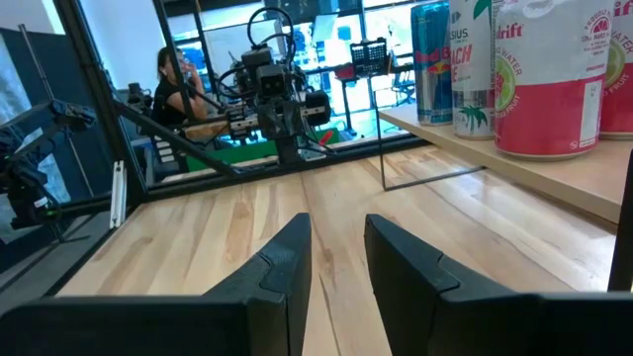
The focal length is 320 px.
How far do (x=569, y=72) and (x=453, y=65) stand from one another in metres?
0.112

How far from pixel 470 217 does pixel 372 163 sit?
29.6 cm

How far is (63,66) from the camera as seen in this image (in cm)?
321.5

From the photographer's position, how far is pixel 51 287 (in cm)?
45.7

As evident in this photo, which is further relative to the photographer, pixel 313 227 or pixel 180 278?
pixel 313 227

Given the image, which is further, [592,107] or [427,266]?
[592,107]

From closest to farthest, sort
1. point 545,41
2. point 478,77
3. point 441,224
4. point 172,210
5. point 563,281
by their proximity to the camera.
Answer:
point 545,41
point 478,77
point 563,281
point 441,224
point 172,210

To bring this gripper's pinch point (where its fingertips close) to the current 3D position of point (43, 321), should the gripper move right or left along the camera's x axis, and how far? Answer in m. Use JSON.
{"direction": "left", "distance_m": 0.040}

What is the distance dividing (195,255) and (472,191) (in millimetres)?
445

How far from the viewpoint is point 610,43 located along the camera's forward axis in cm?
22.2

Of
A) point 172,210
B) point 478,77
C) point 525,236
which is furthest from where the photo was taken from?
point 172,210

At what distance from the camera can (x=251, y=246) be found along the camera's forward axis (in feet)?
1.561

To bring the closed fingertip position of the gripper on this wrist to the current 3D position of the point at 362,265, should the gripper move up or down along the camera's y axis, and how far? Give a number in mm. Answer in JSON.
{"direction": "down", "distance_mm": 89}

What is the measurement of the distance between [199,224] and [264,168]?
0.737 ft

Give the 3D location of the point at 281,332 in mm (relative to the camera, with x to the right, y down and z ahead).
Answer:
(-6, 27, 56)

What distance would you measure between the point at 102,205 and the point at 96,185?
3165 millimetres

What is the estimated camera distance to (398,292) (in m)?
0.077

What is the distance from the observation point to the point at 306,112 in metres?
0.599

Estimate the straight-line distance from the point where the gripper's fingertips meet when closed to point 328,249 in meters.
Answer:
0.337

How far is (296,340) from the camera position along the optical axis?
0.074 meters

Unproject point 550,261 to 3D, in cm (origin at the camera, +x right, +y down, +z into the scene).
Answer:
(25.4, 9.1, 34.3)

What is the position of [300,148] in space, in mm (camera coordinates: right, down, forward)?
(-34, -68, 769)

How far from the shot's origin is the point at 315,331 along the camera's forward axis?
309 millimetres

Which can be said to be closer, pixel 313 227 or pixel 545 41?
pixel 545 41

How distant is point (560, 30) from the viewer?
19.3cm

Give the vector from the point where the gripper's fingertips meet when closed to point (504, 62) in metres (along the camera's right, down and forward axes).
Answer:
(0.121, -0.098, 0.112)

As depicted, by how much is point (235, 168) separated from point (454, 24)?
23.02 inches
